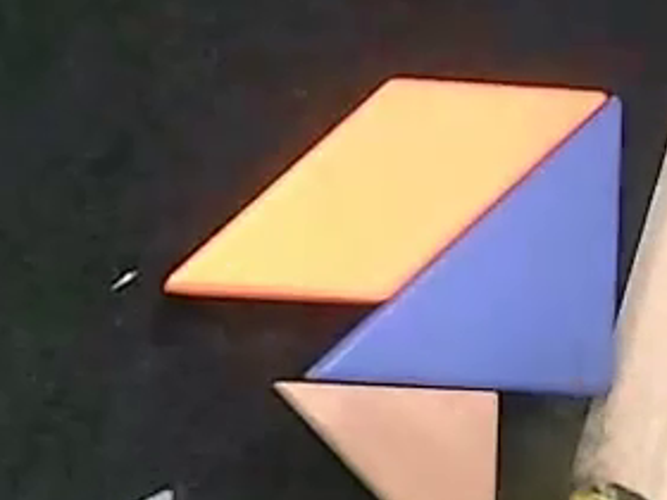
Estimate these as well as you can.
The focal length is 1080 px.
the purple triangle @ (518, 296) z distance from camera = 0.165m
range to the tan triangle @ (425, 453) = 0.161m
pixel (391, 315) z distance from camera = 0.162m
